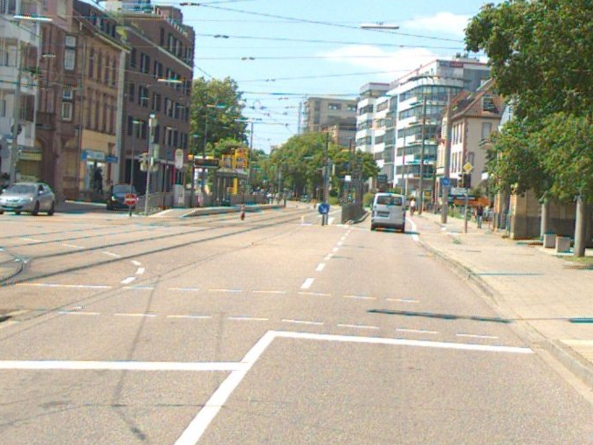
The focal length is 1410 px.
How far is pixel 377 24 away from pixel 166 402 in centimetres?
5358

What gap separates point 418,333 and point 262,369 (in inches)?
174

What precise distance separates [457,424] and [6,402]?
314cm

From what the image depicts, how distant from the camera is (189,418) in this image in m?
9.36

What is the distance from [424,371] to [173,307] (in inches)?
243

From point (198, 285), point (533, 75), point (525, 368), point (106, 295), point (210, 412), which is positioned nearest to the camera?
point (210, 412)

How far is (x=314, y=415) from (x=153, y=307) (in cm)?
834

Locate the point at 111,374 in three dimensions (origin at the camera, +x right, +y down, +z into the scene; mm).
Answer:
(-1465, 1154, 11422)

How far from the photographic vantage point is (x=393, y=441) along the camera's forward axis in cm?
869

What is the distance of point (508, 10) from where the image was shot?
30.5m

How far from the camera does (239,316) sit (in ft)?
54.4

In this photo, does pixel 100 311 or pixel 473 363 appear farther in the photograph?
pixel 100 311

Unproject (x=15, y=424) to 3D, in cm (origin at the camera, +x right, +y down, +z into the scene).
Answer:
(-175, 120, 906)

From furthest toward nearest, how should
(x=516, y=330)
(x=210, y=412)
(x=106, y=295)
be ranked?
(x=106, y=295), (x=516, y=330), (x=210, y=412)

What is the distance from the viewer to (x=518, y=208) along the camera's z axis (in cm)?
6315

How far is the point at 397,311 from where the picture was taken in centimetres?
1851

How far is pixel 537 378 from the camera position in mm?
12055

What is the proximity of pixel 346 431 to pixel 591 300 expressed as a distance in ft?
45.1

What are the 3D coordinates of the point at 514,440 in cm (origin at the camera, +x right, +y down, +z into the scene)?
(138, 131, 886)

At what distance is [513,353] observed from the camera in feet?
46.8

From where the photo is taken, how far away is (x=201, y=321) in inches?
624

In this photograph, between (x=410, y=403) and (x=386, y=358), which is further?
(x=386, y=358)

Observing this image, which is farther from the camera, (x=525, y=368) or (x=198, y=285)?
(x=198, y=285)
